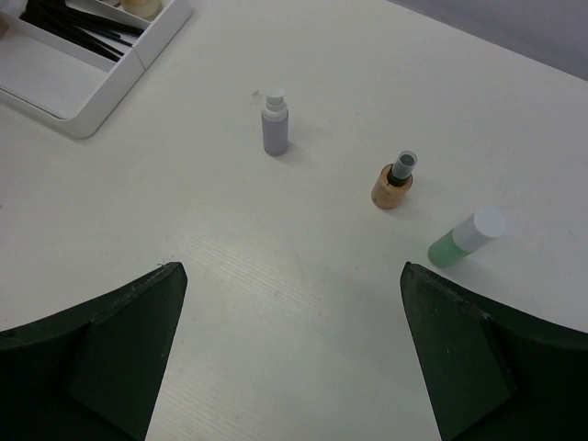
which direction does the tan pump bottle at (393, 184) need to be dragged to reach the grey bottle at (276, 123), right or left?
left
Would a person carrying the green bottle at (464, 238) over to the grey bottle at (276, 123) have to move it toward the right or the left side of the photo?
left
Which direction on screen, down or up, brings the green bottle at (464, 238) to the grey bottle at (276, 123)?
up
